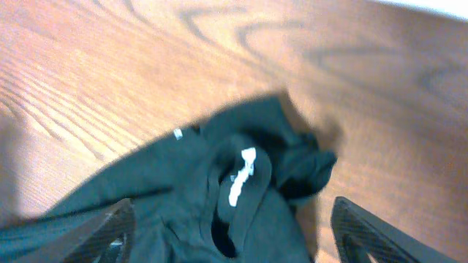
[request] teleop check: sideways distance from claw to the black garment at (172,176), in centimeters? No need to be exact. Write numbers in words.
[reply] Eight centimetres left
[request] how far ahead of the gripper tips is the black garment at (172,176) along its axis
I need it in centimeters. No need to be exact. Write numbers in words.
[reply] Nineteen centimetres
